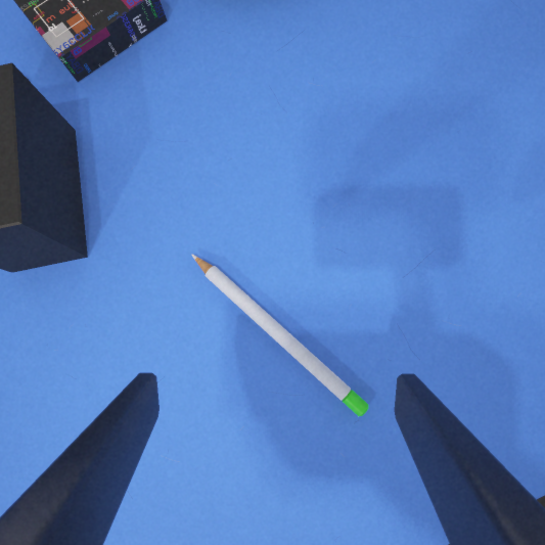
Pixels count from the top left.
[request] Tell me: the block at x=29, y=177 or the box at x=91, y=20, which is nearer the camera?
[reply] The block is nearer.
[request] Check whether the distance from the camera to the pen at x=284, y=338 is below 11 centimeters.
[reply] No.
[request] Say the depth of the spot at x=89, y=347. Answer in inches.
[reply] That's 8.6 inches.
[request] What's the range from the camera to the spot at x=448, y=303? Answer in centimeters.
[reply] 21.5 centimeters or so.
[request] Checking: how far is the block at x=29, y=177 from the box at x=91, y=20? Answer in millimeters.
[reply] They're about 118 millimeters apart.
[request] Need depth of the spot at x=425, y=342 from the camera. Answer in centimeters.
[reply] It's 21.1 centimeters away.
